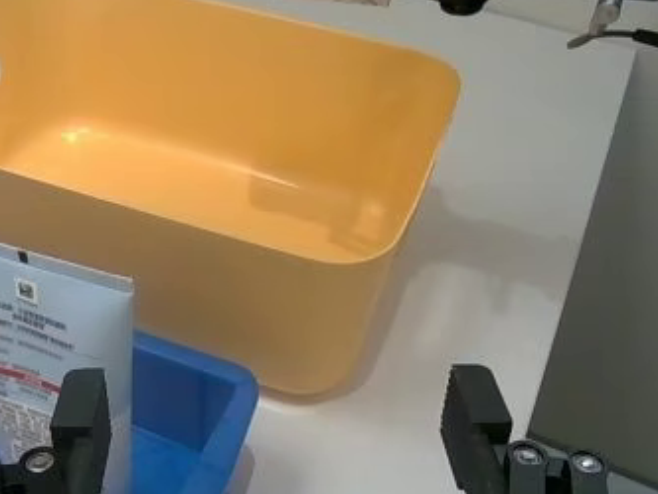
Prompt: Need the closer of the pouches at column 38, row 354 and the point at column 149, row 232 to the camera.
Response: the pouches at column 38, row 354

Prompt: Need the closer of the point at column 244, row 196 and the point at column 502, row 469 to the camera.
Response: the point at column 502, row 469

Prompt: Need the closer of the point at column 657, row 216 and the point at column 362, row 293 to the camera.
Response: the point at column 362, row 293

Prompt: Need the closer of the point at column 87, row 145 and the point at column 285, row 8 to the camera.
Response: the point at column 87, row 145

